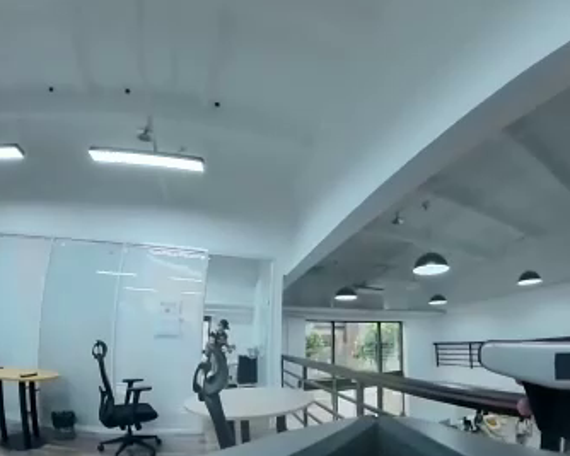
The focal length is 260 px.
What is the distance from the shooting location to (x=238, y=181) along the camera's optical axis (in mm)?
4175

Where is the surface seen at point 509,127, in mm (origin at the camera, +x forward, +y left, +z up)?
(2434, -2621, 1463)

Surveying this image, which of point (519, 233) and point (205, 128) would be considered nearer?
point (205, 128)

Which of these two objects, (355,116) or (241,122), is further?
(241,122)

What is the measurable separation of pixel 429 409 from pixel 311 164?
7958 mm

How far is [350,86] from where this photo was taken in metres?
2.598

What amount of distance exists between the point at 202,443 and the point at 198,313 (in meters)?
1.586

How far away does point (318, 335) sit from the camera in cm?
632.7

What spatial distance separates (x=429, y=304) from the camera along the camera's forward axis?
5930 millimetres

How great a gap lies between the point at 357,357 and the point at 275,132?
5.356 meters

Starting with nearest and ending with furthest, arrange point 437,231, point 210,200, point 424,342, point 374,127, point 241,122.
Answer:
point 374,127 → point 241,122 → point 210,200 → point 437,231 → point 424,342

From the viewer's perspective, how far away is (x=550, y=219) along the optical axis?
3677 mm

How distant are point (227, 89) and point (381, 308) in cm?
535.5

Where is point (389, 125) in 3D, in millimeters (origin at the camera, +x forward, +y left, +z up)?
(1660, -663, 726)

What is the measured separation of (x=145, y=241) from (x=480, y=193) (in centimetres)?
522.4

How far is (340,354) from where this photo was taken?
5.740m

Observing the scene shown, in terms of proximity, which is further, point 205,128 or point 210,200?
point 210,200

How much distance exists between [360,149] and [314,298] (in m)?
5.074

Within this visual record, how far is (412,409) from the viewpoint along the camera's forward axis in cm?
582.0

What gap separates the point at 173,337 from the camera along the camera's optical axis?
3.161 meters

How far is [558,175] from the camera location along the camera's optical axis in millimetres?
2701

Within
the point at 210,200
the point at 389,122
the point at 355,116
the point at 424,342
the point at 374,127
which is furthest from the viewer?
the point at 424,342

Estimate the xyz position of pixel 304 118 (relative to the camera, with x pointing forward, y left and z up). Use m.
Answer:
(3.104, -0.183, 1.292)
